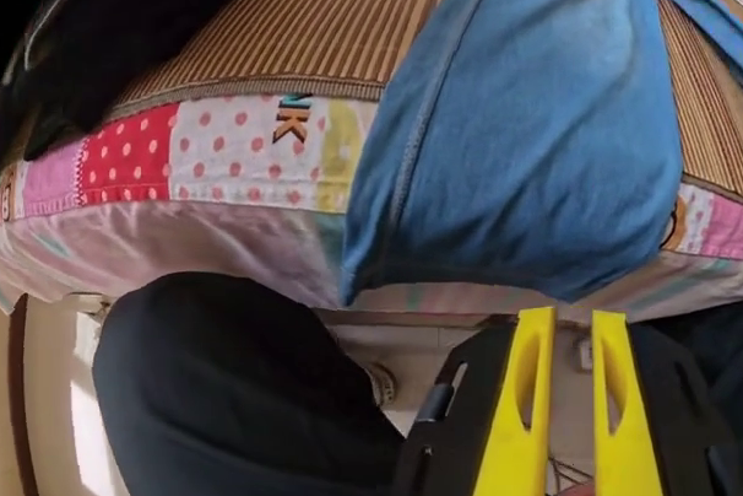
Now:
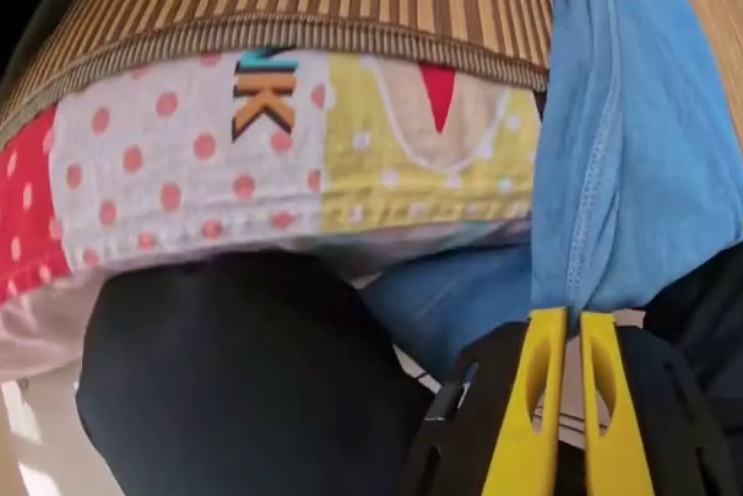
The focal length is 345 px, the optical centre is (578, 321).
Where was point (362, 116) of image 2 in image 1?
[345, 137]
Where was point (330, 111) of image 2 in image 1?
[327, 132]
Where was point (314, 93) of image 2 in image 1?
[319, 122]
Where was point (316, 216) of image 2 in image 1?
[314, 197]
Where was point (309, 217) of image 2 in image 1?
[310, 197]
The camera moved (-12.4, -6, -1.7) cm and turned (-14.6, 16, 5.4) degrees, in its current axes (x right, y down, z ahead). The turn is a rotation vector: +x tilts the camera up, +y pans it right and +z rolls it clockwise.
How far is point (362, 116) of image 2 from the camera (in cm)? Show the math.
Match in image 1: (345, 137)
Lens distortion: too large to triangulate
Depth by eye: about 11.8 cm
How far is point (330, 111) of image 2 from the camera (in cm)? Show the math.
Match in image 1: (327, 132)
Lens distortion: too large to triangulate
Depth by eye: about 10.6 cm
